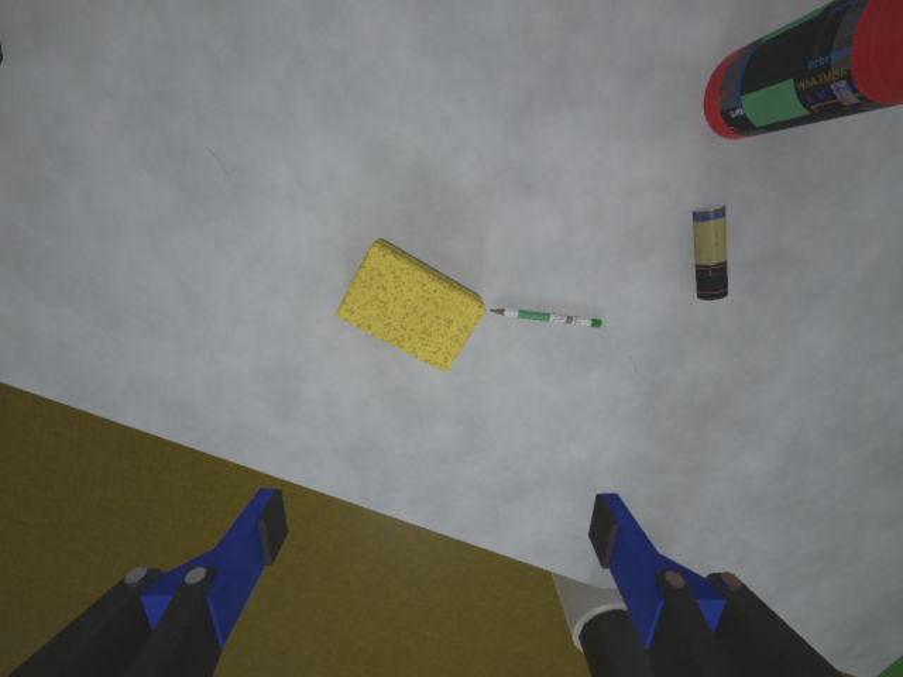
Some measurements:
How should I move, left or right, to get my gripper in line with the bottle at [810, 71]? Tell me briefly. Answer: right
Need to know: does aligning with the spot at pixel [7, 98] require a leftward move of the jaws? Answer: yes
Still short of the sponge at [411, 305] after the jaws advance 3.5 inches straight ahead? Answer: yes
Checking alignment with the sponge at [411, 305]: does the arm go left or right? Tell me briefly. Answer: Should be left.
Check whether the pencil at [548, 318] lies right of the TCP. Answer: yes
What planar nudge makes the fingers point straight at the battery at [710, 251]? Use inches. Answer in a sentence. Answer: Translate 8.0 inches to the right and 2.8 inches up.
